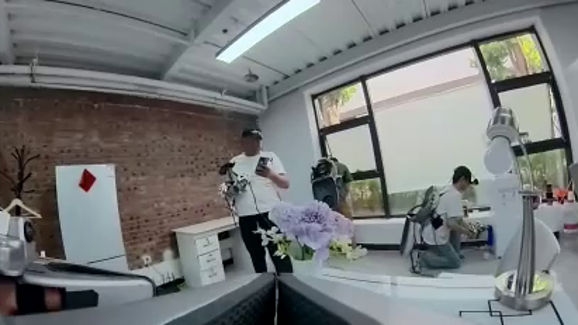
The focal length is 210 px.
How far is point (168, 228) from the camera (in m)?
2.490
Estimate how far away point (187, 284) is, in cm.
239.0
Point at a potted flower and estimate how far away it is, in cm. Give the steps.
Pixel: (304, 234)
Edge pixels: (275, 205), (329, 252)
Apparent size = sqrt((329 - 275)**2 + (252 - 205)**2) = 72 px
True size ~ 11.4 cm
Depth = focal length * true size / apparent size = 210 * 11.4 / 72 = 33.2 cm
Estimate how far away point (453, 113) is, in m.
2.231
